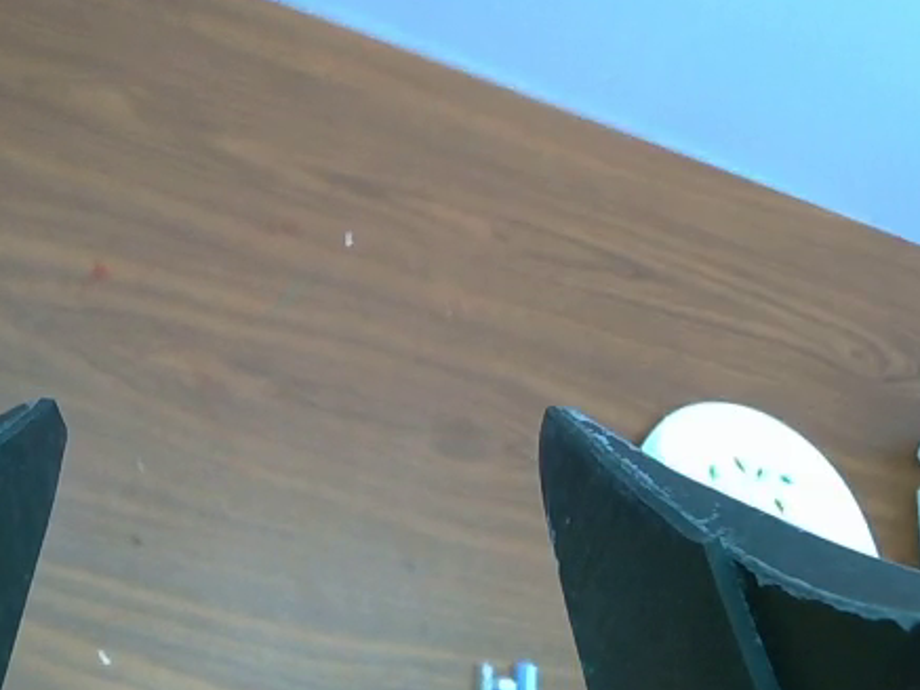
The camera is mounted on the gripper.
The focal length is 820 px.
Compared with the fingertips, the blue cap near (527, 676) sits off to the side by 0.117 m to the right.
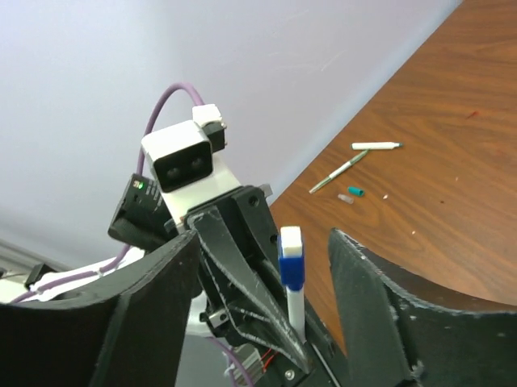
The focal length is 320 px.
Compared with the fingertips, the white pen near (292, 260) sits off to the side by 0.014 m to the right.
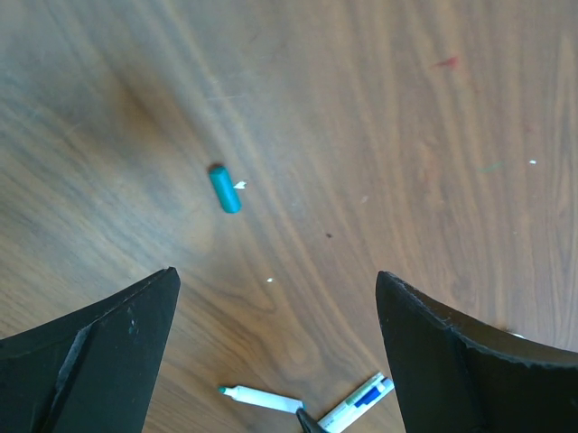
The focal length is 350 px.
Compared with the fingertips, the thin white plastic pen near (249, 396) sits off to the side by 0.034 m to the left.
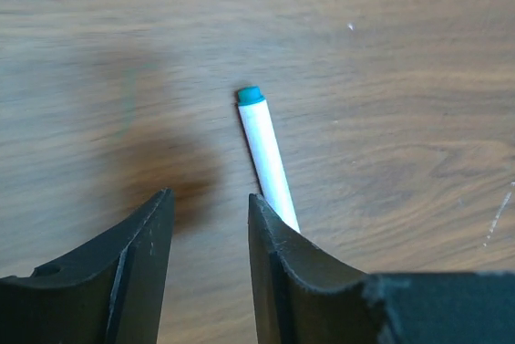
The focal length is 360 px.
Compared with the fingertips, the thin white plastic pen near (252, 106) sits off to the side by 0.019 m to the right.
